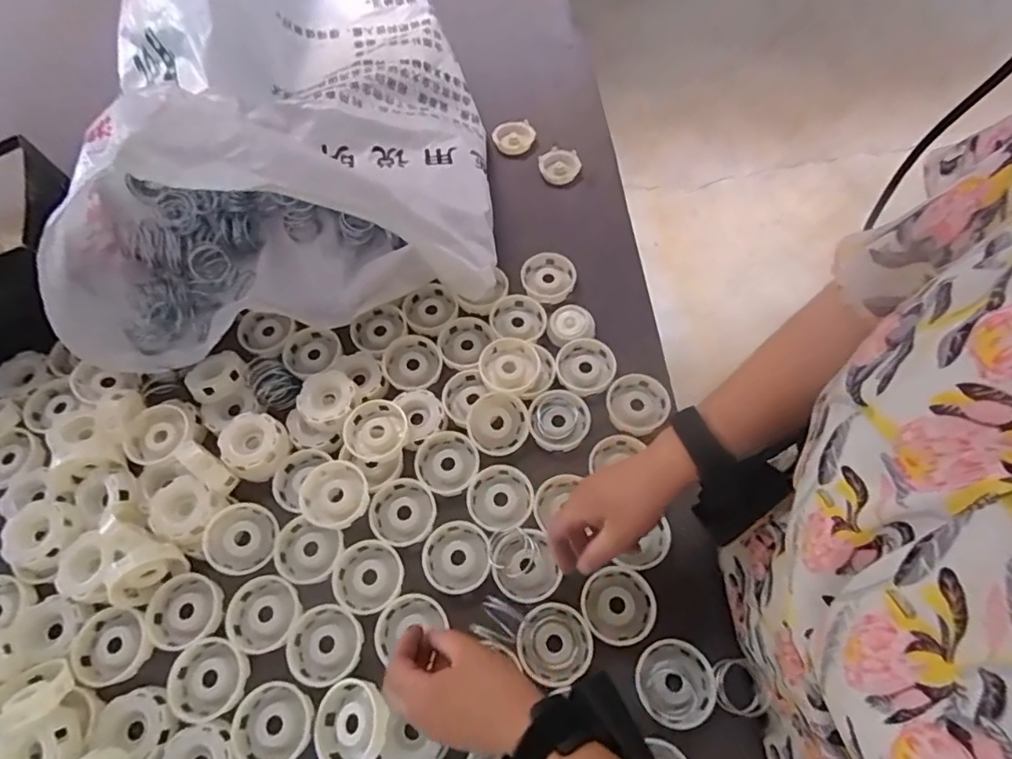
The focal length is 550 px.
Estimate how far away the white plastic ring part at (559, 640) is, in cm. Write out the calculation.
Opposite edges: (555, 602), (555, 689)
True span ~ 8.0 cm
Span in pixels = 689 - 602 = 87 px
Depth = focal length * true span / span in pixels = 550 * 8.0 / 87 = 50.6 cm
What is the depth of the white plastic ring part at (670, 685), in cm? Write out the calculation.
Opposite edges: (675, 639), (675, 730)
True span ~ 8.2 cm
Span in pixels = 730 - 639 = 91 px
Depth = focal length * true span / span in pixels = 550 * 8.2 / 91 = 49.6 cm
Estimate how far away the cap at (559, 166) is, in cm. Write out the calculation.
Opposite edges: (537, 165), (582, 165)
True span ~ 6.3 cm
Span in pixels = 582 - 537 = 45 px
Depth = focal length * true span / span in pixels = 550 * 6.3 / 45 = 77.0 cm
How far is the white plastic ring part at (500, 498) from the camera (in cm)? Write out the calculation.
Opposite edges: (466, 498), (533, 498)
True span ~ 6.9 cm
Span in pixels = 533 - 466 = 67 px
Depth = focal length * true span / span in pixels = 550 * 6.9 / 67 = 56.6 cm
